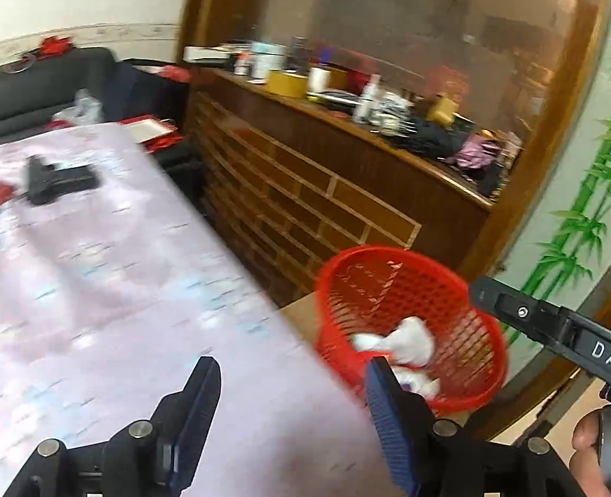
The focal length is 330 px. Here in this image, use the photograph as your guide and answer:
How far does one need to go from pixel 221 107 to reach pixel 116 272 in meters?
0.827

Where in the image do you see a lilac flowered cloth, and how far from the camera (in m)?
[81,297], 0.251 m

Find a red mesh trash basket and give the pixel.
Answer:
(446, 297)

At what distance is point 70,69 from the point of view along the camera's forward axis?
1.002 meters

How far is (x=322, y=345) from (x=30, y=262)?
0.316m

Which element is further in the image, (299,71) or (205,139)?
(205,139)

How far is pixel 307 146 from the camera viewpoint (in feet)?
2.360

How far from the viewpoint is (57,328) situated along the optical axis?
0.218 metres

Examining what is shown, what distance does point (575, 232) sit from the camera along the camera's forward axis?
18.93 inches

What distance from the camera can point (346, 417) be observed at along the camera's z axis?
23.1 centimetres

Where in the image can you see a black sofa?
[0, 104]

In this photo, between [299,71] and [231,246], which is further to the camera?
[231,246]

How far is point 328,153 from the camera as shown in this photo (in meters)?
0.682

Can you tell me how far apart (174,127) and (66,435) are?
3.917ft

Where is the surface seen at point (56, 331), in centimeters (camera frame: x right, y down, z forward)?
(-21.1, 6.5, 21.5)

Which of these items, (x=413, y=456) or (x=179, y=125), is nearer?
(x=413, y=456)

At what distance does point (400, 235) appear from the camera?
63.2 centimetres

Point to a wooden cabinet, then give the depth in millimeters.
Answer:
(323,190), 725 millimeters

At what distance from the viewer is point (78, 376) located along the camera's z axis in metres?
0.193

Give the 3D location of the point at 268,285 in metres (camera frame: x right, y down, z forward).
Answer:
(-0.110, 0.109, 0.972)

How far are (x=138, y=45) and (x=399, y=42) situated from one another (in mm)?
1340
